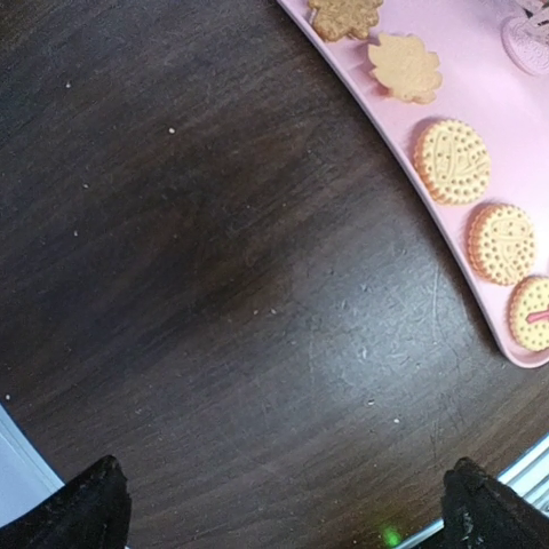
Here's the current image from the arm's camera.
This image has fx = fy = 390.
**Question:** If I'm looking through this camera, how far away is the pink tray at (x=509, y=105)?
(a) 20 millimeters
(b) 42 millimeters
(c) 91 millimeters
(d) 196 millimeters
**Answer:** (d)

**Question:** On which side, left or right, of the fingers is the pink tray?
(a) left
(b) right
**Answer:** (b)

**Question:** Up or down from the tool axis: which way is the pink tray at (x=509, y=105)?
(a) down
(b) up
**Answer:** (b)

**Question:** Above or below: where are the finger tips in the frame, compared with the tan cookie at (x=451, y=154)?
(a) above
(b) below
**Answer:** (b)

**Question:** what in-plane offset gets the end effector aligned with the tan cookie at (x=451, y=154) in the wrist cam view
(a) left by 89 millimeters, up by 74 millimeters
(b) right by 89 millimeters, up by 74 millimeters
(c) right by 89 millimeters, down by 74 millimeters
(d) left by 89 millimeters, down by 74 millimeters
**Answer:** (b)

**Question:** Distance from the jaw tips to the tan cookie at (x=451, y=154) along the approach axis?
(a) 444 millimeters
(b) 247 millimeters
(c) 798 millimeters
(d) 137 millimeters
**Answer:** (d)

